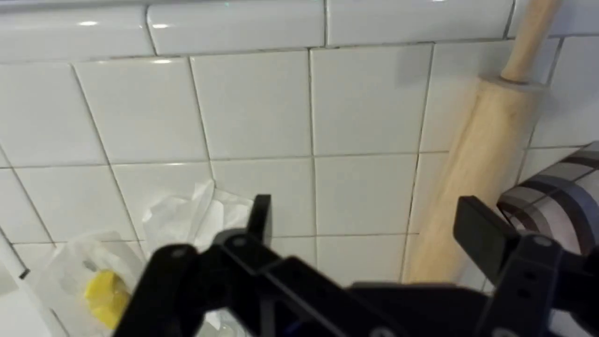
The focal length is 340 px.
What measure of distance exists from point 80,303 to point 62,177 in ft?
0.680

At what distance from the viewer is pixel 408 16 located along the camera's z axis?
296 millimetres

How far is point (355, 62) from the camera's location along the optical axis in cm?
31.8

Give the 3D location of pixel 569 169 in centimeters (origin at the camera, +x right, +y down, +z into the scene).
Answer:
(27.1, 0.0, 34.8)

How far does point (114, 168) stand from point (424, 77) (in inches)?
13.33

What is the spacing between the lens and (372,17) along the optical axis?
0.976 ft

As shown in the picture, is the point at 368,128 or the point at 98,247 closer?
the point at 368,128

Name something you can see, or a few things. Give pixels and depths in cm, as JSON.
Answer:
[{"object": "rolling pin", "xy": [482, 155], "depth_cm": 30.3}]

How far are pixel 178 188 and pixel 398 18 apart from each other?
0.943 feet

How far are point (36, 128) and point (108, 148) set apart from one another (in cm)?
7.4

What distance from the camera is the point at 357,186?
1.266 ft

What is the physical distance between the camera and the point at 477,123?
29.7cm

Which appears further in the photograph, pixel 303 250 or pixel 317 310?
pixel 303 250

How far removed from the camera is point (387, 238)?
16.70 inches

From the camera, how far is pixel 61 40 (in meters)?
0.314

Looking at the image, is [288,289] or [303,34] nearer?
[288,289]

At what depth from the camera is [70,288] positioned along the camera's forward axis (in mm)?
470

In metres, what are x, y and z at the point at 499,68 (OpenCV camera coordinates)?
(0.183, -0.093, 0.317)
